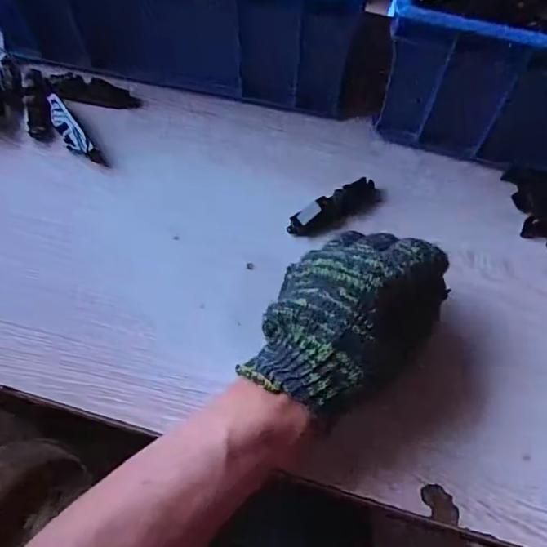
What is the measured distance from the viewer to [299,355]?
0.31 meters

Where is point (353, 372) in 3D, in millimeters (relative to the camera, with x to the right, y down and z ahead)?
(47, 59, 305)

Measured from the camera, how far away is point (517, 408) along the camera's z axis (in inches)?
14.15

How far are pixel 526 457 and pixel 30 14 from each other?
0.53 m

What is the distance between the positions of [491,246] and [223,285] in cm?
21.7

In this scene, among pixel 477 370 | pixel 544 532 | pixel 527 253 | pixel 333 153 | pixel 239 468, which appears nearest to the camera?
pixel 239 468

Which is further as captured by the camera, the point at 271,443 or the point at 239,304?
the point at 239,304

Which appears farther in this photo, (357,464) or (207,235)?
(207,235)

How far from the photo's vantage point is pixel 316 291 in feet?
1.04

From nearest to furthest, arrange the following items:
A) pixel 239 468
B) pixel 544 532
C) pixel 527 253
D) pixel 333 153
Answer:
pixel 239 468 < pixel 544 532 < pixel 527 253 < pixel 333 153

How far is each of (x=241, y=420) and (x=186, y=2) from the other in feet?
1.04

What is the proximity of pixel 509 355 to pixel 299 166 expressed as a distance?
0.23 metres

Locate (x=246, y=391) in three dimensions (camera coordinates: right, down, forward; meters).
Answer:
(-0.017, 0.071, 0.310)

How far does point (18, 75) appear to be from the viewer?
1.555 feet

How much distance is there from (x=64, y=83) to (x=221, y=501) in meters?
0.38

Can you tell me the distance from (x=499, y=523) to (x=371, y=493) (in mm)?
83

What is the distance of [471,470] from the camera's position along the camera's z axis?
0.34 metres

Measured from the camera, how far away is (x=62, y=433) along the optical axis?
37.34 inches

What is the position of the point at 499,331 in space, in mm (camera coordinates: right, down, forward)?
(168, 43, 382)

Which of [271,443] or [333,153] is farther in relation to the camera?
[333,153]

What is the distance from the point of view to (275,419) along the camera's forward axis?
0.30m

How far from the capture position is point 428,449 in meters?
0.34

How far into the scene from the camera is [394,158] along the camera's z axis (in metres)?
0.45
